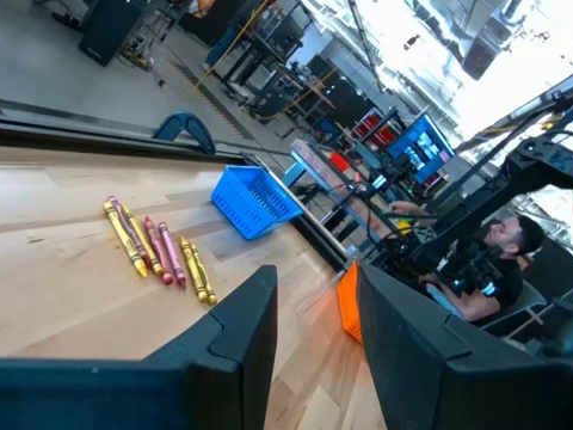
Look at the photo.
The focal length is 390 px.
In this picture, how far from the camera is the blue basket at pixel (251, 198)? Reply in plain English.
The depth of the blue basket is 54.7 centimetres.
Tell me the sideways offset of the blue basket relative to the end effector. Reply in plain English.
The side-to-side move that centers the gripper on the blue basket is 6.2 centimetres left.
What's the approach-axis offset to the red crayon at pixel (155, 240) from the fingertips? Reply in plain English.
The remaining forward travel before the fingers are even with the red crayon at pixel (155, 240) is 26.7 centimetres.
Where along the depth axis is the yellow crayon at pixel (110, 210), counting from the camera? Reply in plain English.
The distance between the lens and the yellow crayon at pixel (110, 210) is 37.7 centimetres.
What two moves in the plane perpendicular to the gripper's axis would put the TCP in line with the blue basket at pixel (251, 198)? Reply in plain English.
Aligning the claw with the blue basket at pixel (251, 198) in gripper coordinates takes 6.2 centimetres left and 10.5 centimetres down.
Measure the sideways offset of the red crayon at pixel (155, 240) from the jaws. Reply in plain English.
Measured sideways from the fingers, the position of the red crayon at pixel (155, 240) is 14.5 centimetres left.
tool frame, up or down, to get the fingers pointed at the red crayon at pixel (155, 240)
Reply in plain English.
For pointing at the red crayon at pixel (155, 240), the required vertical shift in gripper coordinates is down.
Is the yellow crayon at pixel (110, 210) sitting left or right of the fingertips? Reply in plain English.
To grasp the yellow crayon at pixel (110, 210), the jaws have to slide left.
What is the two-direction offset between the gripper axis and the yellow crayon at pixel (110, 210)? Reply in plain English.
Aligning the claw with the yellow crayon at pixel (110, 210) in the tool frame takes 18.4 centimetres left and 6.6 centimetres down.
